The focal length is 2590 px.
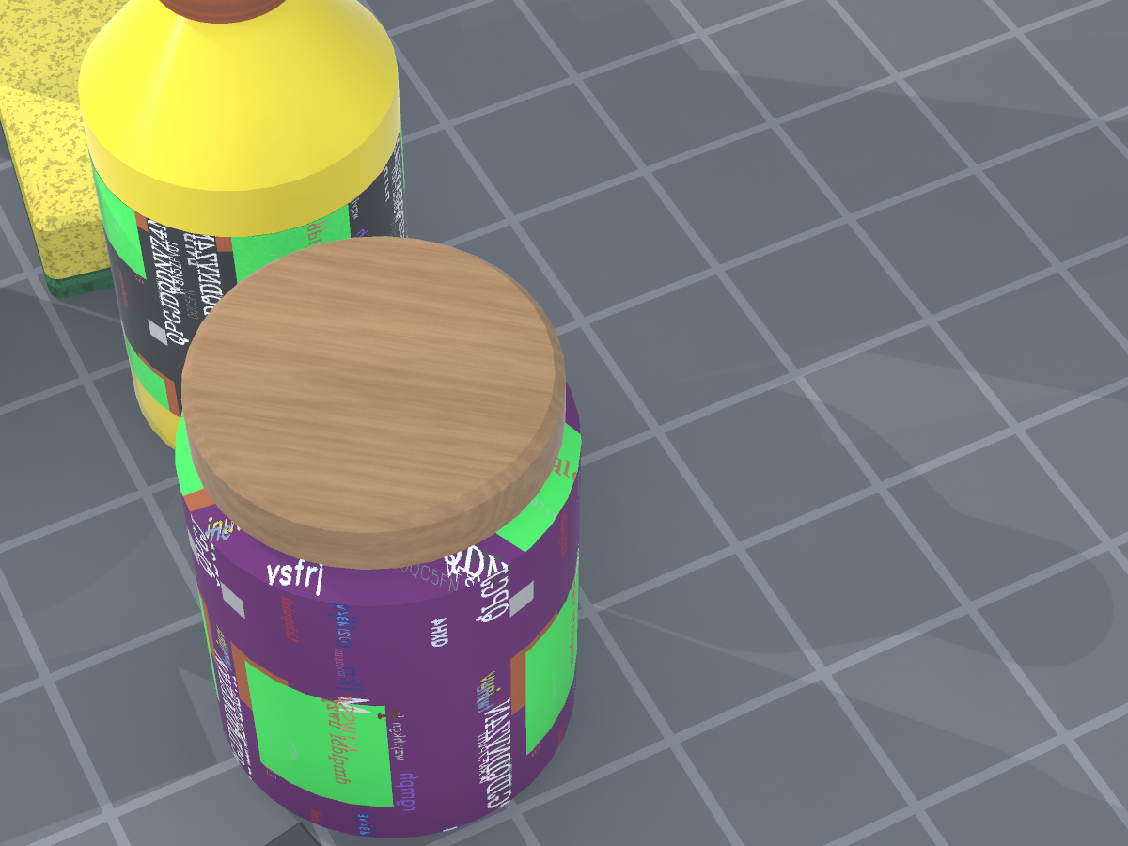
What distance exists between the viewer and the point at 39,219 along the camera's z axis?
1.984 ft

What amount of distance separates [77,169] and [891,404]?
20.0 centimetres

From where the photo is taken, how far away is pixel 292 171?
0.518m

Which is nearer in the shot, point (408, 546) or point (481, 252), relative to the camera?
point (408, 546)

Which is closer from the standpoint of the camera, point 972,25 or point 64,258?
point 64,258

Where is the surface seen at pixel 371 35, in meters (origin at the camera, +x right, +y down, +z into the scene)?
(-0.040, -0.080, 0.536)

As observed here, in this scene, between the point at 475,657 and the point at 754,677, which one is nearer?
the point at 475,657

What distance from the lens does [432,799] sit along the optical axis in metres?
0.516

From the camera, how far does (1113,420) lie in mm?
603

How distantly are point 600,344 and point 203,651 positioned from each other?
4.87 inches

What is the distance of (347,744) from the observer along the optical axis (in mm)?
499

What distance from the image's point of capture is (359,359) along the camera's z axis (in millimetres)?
471

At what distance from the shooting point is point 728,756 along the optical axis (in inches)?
21.48

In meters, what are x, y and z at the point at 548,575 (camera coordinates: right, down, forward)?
(-0.003, 0.029, 0.484)

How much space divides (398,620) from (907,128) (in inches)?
10.05

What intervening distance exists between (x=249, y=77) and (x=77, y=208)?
10.9cm

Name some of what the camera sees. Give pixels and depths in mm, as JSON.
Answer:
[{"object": "jar", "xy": [384, 532], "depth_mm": 449}]

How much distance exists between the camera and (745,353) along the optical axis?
2.017ft
